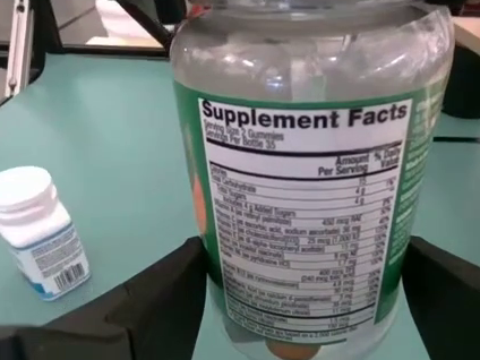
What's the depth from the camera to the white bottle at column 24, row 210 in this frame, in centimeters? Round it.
approximately 22 cm

